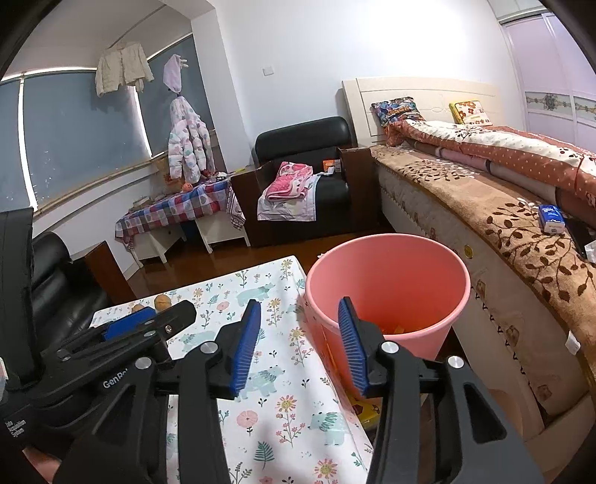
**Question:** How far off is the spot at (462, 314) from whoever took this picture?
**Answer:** 0.52 m

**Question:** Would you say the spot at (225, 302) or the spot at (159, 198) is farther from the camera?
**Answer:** The spot at (159, 198)

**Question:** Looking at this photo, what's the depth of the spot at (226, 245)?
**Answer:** 1.82 m

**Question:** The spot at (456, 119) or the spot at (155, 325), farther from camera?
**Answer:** The spot at (456, 119)

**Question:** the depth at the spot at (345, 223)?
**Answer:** 1.46 m

